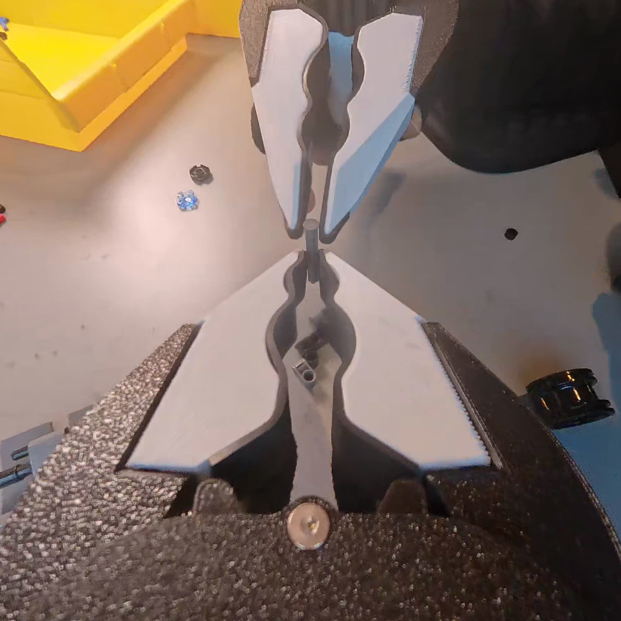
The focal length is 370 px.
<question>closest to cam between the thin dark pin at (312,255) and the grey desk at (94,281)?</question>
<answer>The thin dark pin</answer>
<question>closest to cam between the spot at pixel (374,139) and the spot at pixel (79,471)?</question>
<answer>The spot at pixel (79,471)</answer>
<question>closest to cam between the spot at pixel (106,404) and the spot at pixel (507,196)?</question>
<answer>The spot at pixel (106,404)</answer>
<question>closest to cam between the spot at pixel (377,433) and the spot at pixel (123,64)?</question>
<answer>The spot at pixel (377,433)</answer>
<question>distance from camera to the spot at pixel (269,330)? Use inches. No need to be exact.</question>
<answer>4 in</answer>
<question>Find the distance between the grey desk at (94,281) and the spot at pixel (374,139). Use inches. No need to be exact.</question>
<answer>8 in</answer>
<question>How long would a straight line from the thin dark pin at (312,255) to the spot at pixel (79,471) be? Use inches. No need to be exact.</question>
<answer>4 in</answer>
